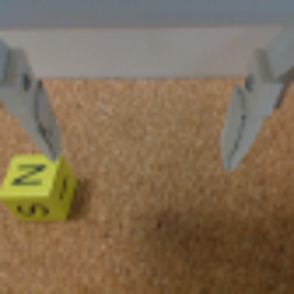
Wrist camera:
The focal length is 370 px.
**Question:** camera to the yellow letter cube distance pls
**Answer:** about 23.4 cm

